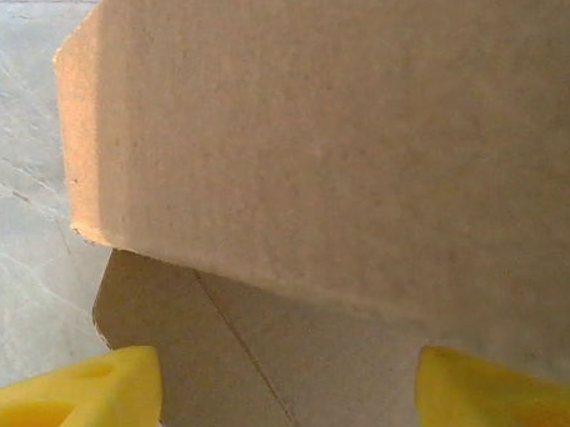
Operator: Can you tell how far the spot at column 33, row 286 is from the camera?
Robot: 0.143 m
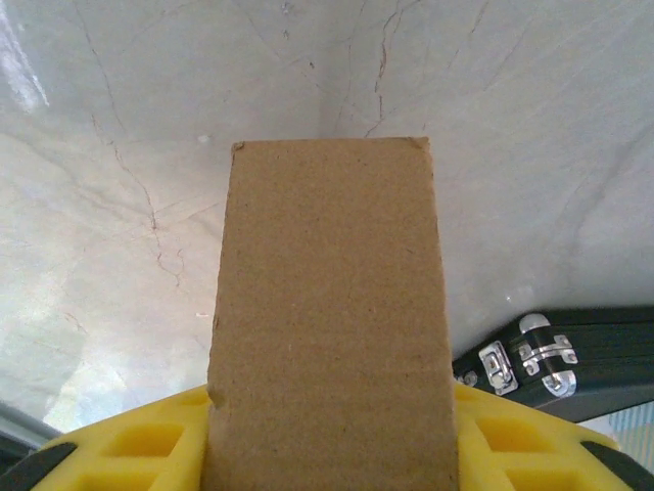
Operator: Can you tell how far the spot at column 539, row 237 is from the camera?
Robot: 0.227 m
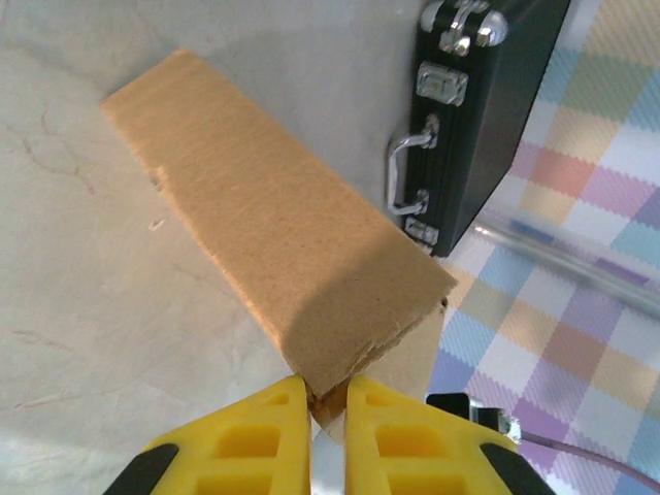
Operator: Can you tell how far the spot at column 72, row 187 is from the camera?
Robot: 0.158 m
